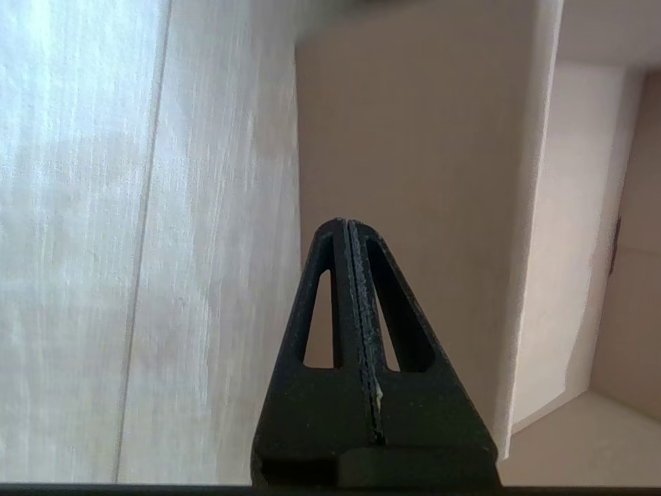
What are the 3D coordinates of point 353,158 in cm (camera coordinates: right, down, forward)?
(1.0, -4.2, 21.1)

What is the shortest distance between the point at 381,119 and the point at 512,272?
3.30 inches

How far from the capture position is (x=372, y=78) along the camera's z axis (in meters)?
0.195

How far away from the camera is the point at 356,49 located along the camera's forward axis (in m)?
0.200

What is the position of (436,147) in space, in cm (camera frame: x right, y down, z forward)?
(4.1, -3.9, 17.7)

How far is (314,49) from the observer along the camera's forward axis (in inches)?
8.58

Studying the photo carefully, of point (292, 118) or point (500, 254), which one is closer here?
point (500, 254)

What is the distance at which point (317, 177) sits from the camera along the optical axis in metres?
0.231

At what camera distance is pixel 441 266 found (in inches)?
7.21

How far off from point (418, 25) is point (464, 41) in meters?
0.022

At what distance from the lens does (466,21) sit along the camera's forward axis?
16.0 cm

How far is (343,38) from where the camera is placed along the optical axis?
0.204 meters

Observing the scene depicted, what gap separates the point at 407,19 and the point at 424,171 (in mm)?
60

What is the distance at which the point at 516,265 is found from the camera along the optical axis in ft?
0.529

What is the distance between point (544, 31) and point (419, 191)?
0.225ft

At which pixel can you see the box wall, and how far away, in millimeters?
(418, 158), 184 millimeters
